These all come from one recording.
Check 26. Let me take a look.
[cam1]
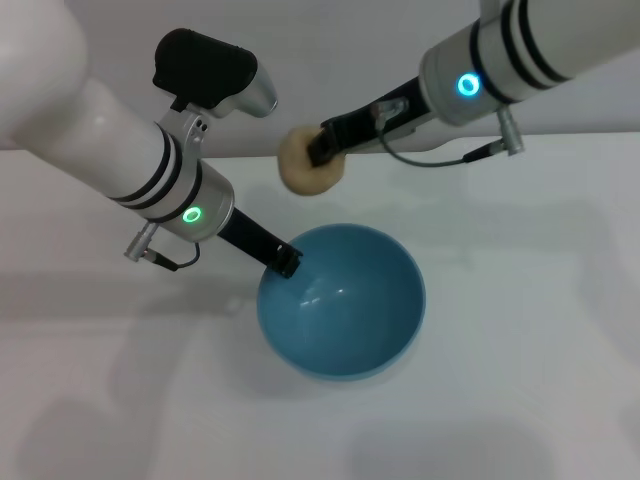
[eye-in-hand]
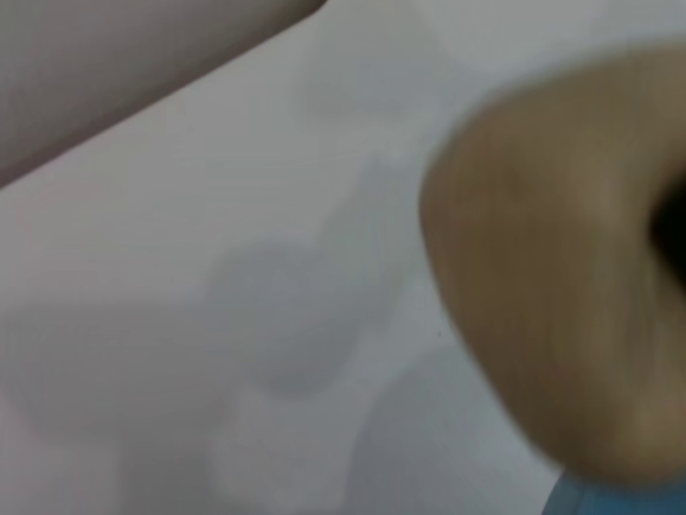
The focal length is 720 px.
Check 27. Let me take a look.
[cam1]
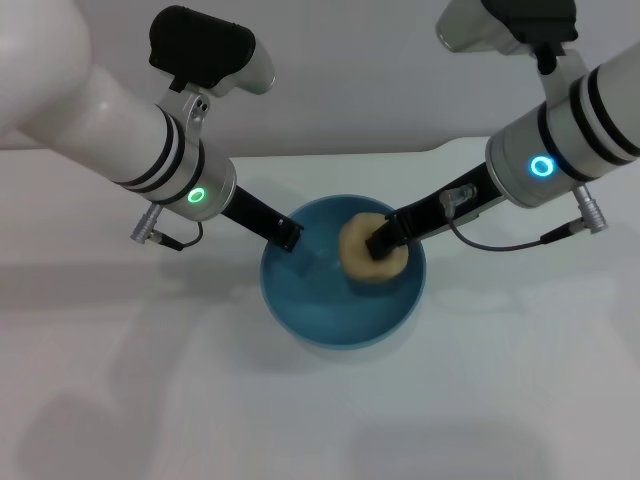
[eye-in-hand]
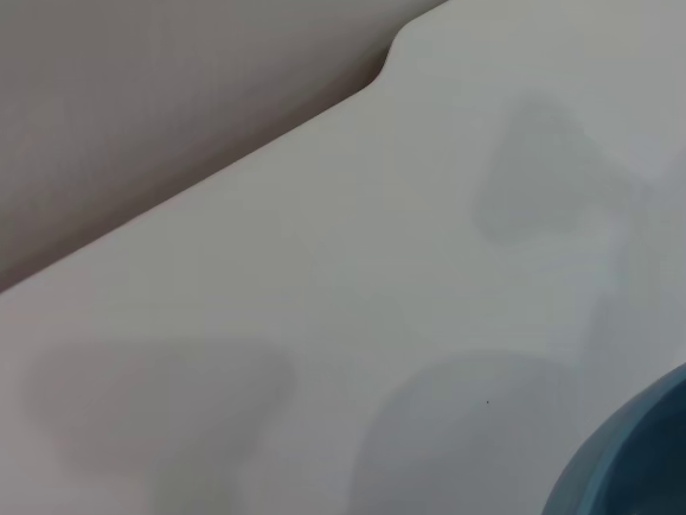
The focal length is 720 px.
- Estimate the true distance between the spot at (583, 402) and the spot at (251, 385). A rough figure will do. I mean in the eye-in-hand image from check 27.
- approximately 15cm
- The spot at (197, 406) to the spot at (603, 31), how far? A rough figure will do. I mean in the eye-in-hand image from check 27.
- approximately 34cm
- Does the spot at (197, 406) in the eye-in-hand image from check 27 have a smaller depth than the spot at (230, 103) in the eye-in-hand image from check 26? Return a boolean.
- true
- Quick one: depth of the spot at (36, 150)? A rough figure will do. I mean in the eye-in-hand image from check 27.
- approximately 33cm
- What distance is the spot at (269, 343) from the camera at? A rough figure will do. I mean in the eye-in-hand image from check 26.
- approximately 30cm
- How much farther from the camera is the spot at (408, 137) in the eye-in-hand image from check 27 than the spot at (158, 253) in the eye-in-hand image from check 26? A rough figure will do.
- 8cm
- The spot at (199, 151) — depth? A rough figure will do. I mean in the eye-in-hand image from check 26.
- approximately 34cm
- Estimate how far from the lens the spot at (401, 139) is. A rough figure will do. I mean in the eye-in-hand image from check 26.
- approximately 36cm
